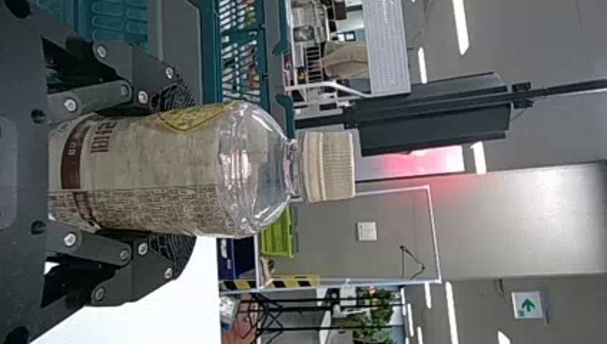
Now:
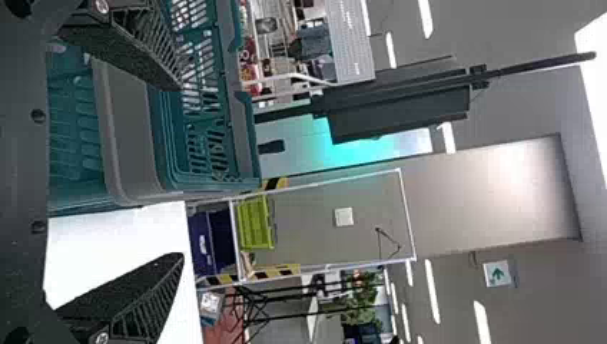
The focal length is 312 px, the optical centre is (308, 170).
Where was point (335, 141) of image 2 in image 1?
[364, 153]
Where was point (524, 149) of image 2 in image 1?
[564, 175]
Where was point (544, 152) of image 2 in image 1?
[587, 179]
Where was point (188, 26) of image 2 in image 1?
[234, 27]
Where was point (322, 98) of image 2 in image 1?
[354, 109]
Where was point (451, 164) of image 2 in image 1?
[484, 185]
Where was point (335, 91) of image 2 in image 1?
[370, 102]
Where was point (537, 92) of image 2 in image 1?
[582, 115]
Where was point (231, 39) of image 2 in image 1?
[276, 42]
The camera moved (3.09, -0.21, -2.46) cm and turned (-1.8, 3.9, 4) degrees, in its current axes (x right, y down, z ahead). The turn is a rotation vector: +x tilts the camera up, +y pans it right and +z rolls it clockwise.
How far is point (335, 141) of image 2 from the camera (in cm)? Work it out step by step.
In image 1: (364, 153)
Lens distortion: small
Corrected for the turn = (364, 153) rotated by (1.8, -3.9, -4) degrees = (341, 140)
Parallax in x = 341 - 335 = 6 px, too small to triangulate
Depth by eye: about 167.5 cm
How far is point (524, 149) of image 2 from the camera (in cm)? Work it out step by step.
In image 1: (564, 175)
Lens distortion: small
Corrected for the turn = (564, 175) rotated by (1.8, -3.9, -4) degrees = (530, 149)
Parallax in x = 530 - 524 = 6 px, too small to triangulate
Depth by eye: about 215.1 cm
